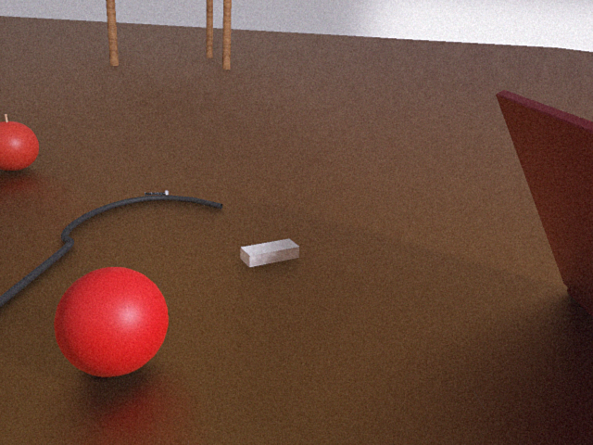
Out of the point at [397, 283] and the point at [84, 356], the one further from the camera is the point at [397, 283].
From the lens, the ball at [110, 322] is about 11.7 inches away.
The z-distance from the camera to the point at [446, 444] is 11.7 inches.
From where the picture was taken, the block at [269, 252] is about 19.1 inches away.
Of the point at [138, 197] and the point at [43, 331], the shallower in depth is the point at [43, 331].
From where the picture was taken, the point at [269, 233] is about 21.9 inches away.
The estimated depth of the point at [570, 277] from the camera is 17.7 inches.
